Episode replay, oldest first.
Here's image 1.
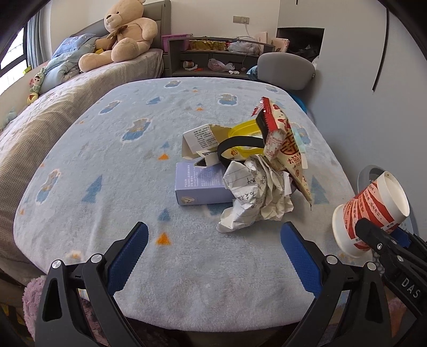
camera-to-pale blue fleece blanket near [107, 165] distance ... 230 millimeters
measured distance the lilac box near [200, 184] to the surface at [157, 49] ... 1649 millimeters
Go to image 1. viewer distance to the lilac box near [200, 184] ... 175 millimeters
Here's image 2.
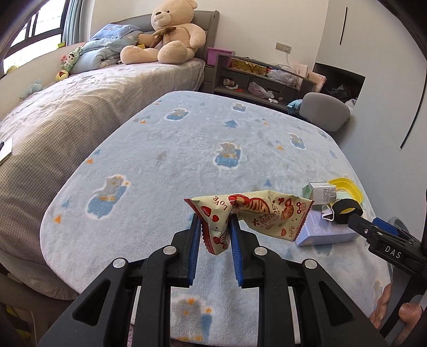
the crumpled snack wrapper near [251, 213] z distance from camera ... 123 millimeters
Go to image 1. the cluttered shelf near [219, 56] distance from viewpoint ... 1176 millimeters
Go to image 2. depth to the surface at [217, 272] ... 165 millimeters
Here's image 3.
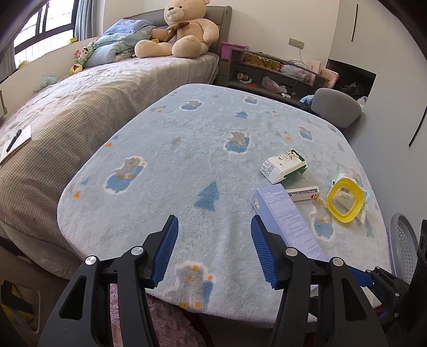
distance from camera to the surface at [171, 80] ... 693 millimeters
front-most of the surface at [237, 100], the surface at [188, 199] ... the surface at [188, 199]
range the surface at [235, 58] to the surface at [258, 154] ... 1268 millimeters
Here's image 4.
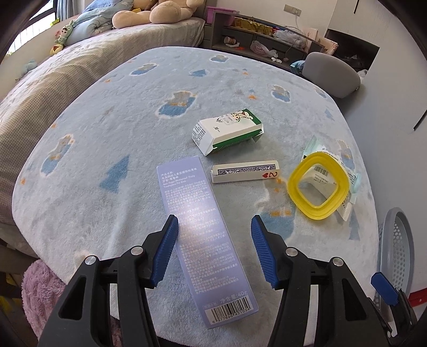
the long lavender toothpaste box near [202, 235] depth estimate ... 121 millimeters
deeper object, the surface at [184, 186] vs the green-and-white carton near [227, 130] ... the green-and-white carton near [227, 130]
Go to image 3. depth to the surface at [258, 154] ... 316 millimeters
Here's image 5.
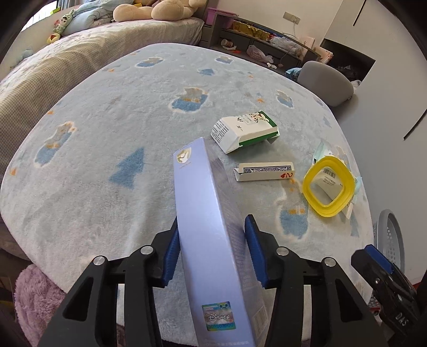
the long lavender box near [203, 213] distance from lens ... 103 millimeters
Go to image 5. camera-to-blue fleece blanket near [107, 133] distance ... 172 millimeters
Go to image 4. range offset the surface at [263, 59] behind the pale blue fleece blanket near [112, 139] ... 692 millimeters
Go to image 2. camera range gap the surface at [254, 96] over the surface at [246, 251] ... 1098 millimeters
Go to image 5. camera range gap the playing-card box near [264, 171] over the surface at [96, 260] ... 122 millimeters
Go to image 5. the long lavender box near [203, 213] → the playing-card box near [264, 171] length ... 108 millimeters
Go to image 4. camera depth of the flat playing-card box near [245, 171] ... 181 millimeters
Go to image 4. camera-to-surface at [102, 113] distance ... 222 millimeters
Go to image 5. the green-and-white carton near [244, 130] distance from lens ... 187 millimeters
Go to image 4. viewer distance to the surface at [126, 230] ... 143 millimeters
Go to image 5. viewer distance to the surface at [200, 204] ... 107 millimeters
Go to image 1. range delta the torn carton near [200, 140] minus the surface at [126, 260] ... 105 millimeters
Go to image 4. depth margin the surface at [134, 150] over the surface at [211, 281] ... 87 millimeters
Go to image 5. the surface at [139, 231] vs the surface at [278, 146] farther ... the surface at [278, 146]
